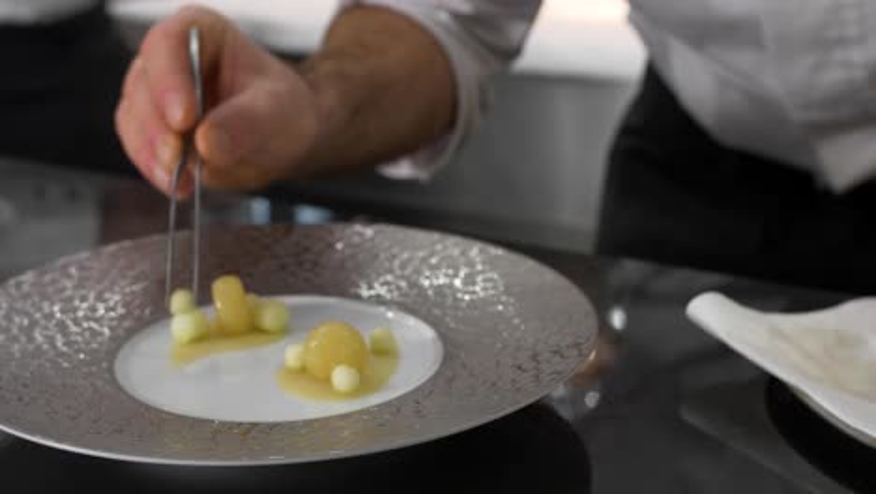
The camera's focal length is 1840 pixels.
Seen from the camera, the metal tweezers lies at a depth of 884 millimetres.
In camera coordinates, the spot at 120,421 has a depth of 720 millimetres.
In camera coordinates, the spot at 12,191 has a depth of 1076 millimetres.
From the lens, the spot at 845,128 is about 1023 millimetres away.
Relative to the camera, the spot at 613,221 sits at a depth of 1119 millimetres.
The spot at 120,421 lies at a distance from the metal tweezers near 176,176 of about 194 millimetres.
